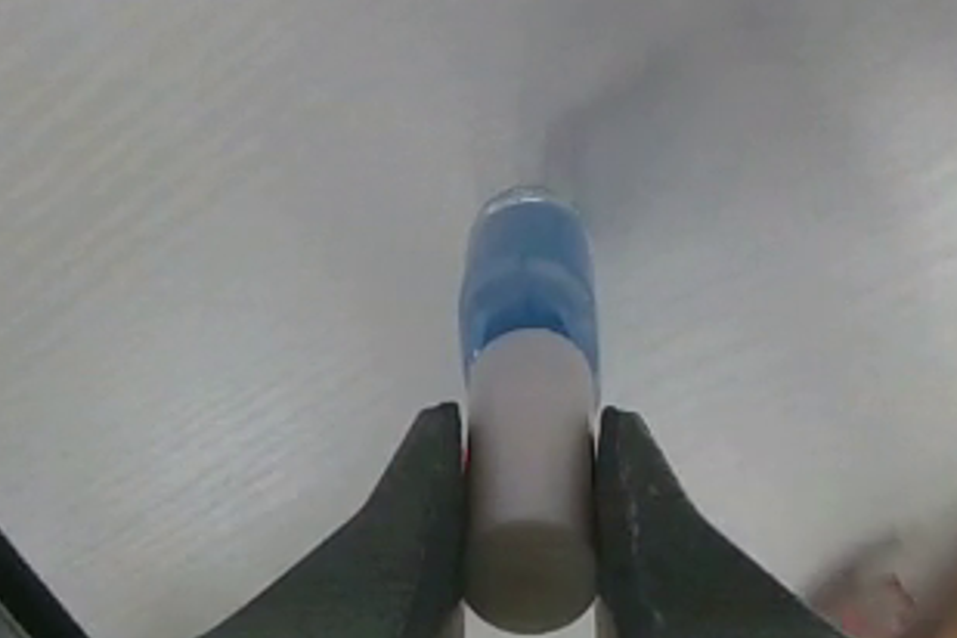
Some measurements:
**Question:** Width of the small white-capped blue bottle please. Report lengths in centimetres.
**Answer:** Around 1.5 cm

